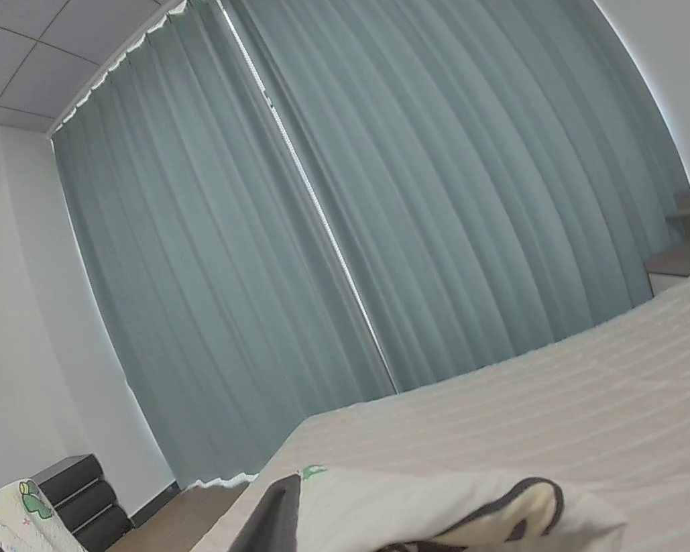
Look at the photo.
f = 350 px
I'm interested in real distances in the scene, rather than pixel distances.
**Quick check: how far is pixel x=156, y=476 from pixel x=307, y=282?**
From pixel x=156, y=476 to pixel x=307, y=282 it is 1.68 m.

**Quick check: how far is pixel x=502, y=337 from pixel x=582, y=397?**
From pixel x=502, y=337 to pixel x=582, y=397 it is 0.71 m.

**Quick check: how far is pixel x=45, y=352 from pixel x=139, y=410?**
From pixel x=45, y=352 to pixel x=139, y=410 it is 0.73 m.

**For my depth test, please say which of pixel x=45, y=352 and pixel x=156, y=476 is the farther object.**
Checking pixel x=45, y=352 against pixel x=156, y=476, the farther from the camera turns out to be pixel x=156, y=476.

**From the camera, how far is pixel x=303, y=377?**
Pixel x=303, y=377 sits 1.67 m from the camera.

